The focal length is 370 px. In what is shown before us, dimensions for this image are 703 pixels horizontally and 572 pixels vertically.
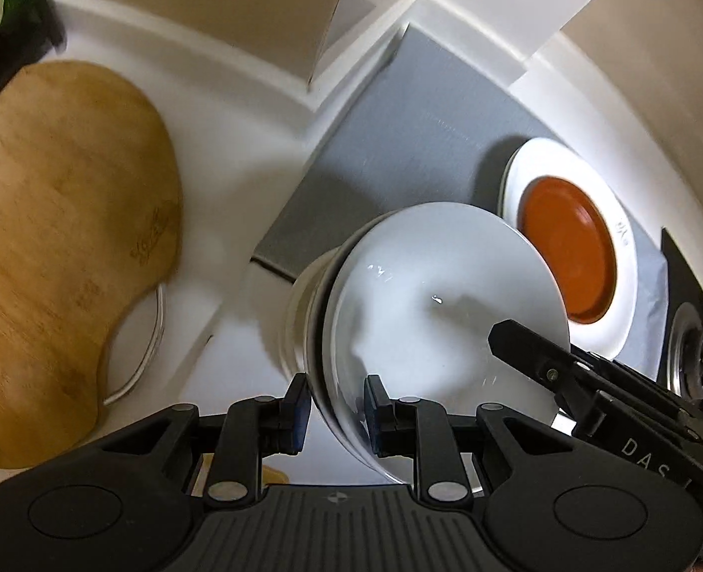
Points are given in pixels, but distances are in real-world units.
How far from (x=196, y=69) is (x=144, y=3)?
0.079m

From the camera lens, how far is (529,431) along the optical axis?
0.267 feet

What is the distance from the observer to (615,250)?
0.340 meters

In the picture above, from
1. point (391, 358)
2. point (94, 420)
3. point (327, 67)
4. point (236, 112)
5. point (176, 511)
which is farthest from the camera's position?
point (236, 112)

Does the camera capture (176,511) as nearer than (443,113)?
Yes

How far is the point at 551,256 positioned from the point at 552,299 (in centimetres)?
20.1

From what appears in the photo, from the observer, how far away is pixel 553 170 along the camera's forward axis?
0.328 m

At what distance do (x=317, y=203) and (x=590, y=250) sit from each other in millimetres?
291

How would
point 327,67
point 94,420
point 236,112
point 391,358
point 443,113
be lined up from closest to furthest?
point 391,358 → point 94,420 → point 327,67 → point 236,112 → point 443,113

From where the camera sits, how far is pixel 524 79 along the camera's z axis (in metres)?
0.382

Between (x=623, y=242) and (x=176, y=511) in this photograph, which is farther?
(x=623, y=242)

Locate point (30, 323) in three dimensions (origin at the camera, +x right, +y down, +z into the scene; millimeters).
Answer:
(-219, 24, 184)

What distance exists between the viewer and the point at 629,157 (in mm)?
436

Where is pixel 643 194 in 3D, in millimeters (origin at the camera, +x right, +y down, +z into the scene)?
(448, -142, 431)

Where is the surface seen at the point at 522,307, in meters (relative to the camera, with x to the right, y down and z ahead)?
(0.080, 0.009, 0.162)

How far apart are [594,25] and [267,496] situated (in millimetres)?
573

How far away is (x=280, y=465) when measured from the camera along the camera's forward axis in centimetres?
22.2

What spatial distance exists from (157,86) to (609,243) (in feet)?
1.551

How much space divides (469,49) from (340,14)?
0.233 metres

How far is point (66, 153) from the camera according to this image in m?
0.209

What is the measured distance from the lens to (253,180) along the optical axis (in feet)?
0.872

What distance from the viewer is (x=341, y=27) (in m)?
0.198

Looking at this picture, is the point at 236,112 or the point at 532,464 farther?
the point at 236,112
